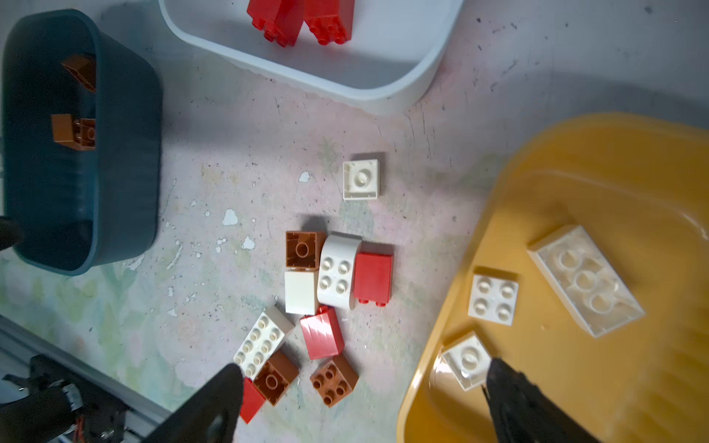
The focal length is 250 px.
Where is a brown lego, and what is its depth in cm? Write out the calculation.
Location: (333, 380)
Edge pixels: (318, 392), (351, 368)
Span in the image = √((351 − 318)² + (392 − 368)²) = 41 px
Physical span ≈ 3.6 cm
Distance = focal length × physical span ÷ span in the image = 250 × 3.6 ÷ 41 = 22.0 cm
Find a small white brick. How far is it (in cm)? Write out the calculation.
Location: (264, 339)
Edge pixels: (249, 332), (274, 351)
Span in the image = √((274 − 249)² + (351 − 332)²) = 31 px
Physical span ≈ 3.1 cm
Distance = focal length × physical span ÷ span in the image = 250 × 3.1 ÷ 31 = 25.0 cm
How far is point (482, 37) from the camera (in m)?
0.199
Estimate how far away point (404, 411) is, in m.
0.166
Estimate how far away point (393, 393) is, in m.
0.234
